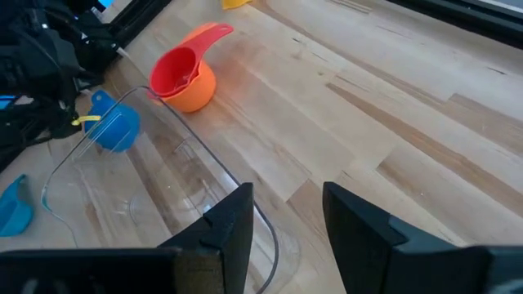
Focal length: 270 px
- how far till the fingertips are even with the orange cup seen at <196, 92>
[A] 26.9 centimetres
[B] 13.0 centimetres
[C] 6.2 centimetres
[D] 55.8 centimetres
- [A]
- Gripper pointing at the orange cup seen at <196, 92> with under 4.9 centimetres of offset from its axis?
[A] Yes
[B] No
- [B]
